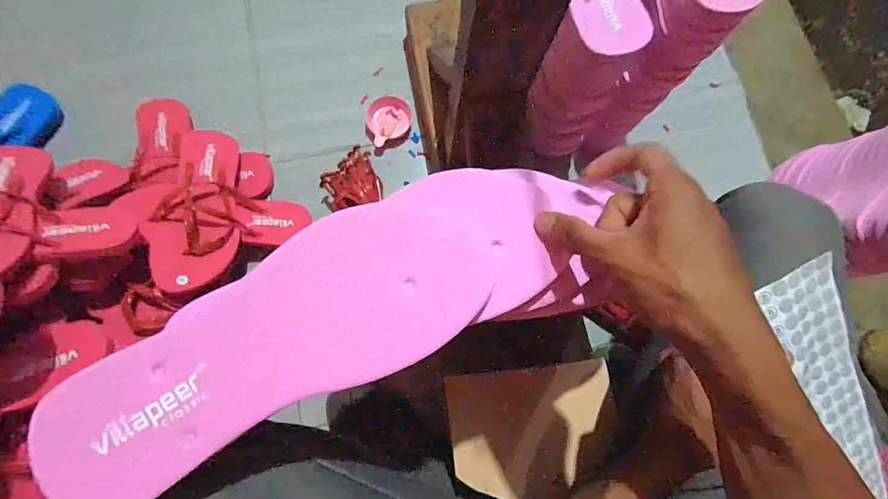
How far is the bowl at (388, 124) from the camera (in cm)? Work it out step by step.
Opposite edges: (383, 95), (383, 147)
Physical span ≈ 8.4 cm
Span in pixels = 147 − 95 = 52 px
Focal length ≈ 410 px
Distance = focal length × physical span / span in pixels = 410 × 8.4 / 52 = 66.2 cm
